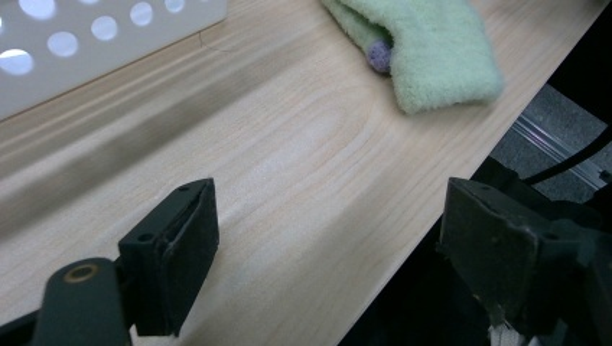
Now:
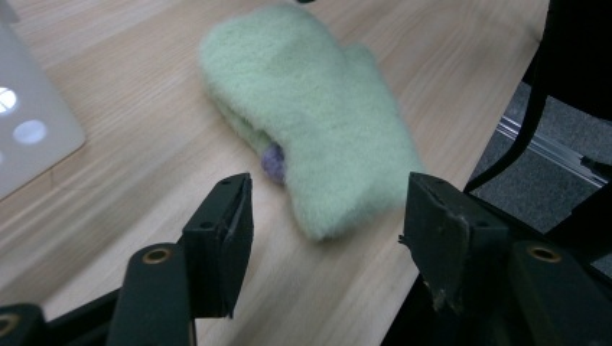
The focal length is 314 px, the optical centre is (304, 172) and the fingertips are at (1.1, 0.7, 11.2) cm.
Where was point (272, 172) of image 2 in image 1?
[378, 60]
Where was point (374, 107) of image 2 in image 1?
[465, 21]
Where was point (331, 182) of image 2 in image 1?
[431, 67]
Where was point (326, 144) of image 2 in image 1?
[429, 40]
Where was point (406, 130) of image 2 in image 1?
[489, 44]
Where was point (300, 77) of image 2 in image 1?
out of view
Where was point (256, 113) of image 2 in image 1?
[375, 5]
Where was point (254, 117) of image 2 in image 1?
[373, 9]
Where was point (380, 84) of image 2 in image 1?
[470, 7]
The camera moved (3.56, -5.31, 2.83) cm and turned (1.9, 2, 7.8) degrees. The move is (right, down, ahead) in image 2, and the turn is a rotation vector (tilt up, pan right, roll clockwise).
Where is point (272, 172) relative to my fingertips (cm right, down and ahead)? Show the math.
Match in image 1: (378, 60)
Lens distortion: small
With the camera's turn undone = (378, 60) rotated by (-1.9, -2, -7.8) degrees = (351, 64)
Parallax in y = 64 - 172 = -108 px
Pixels from centre = 64 - 172 = -108 px
Depth = (focal length · move down - pixels from centre · move ahead) / parallax = (314 · (-5.31) - (-108) · 2.83) / (-108) = (-1667.34 - (-305.64)) / (-108) = -1361.7 / (-108) = 12.6 cm
Right of the camera = (x - centre x) · depth / focal length = (272 - 304) · 12.6 / 314 = -1.3 cm
Down from the camera = (y - centre y) · depth / focal length = (172 - 172) · 12.6 / 314 = 0.0 cm
Offset = (right, down, depth) - fingertips = (-1.3, 0.0, 12.6) - (1.1, 0.7, 11.2) = (-2.4, -0.7, 1.4) cm
If I closed now, would that point be between the fingertips? maybe
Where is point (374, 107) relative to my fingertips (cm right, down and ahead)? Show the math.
Match in image 1: (465, 21)
Lens distortion: small
With the camera's turn undone = (465, 21) rotated by (-1.9, -2, -7.8) degrees = (429, 17)
Parallax in y = 17 - 107 = -90 px
Pixels from centre = 17 - 172 = -155 px
Depth = (focal length · move down - pixels from centre · move ahead) / parallax = (314 · (-5.31) - (-155) · 2.83) / (-90) = (-1667.34 - (-438.65)) / (-90) = -1228.69 / (-90) = 13.7 cm
Right of the camera = (x - centre x) · depth / focal length = (374 - 304) · 13.7 / 314 = 3.1 cm
Down from the camera = (y - centre y) · depth / focal length = (107 - 172) · 13.7 / 314 = -2.8 cm
Offset = (right, down, depth) - fingertips = (3.1, -2.8, 13.7) - (1.1, 0.7, 11.2) = (2.0, -3.5, 2.5) cm
If I closed now, would that point be between the fingertips? no
